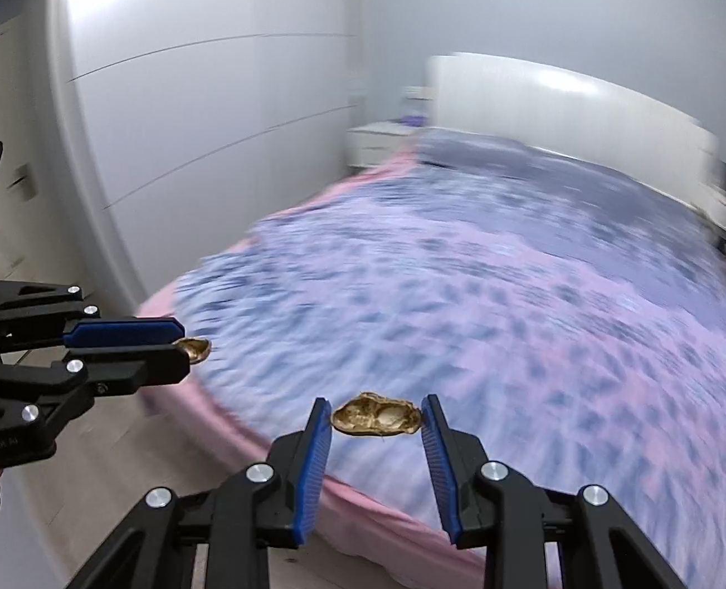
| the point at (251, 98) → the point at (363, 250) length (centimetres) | 114 |
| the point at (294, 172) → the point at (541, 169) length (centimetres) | 134 |
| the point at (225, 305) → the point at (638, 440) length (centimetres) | 86 |
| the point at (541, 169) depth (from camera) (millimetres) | 1362 |
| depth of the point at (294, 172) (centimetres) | 186 |
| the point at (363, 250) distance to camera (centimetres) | 87 |
